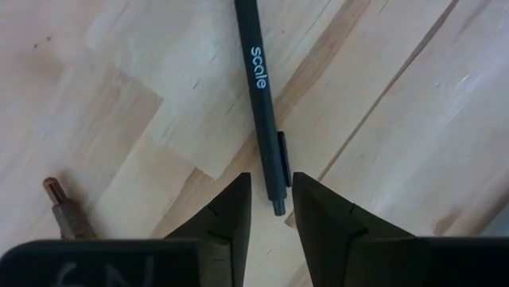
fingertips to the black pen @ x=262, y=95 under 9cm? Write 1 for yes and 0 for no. 1
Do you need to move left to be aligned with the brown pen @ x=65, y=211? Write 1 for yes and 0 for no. 1
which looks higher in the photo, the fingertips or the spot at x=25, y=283 The fingertips
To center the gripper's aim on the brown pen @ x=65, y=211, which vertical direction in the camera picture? Down
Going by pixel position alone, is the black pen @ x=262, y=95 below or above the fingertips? Above
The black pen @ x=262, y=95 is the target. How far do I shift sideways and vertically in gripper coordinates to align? 0.6cm to the left; 3.4cm up
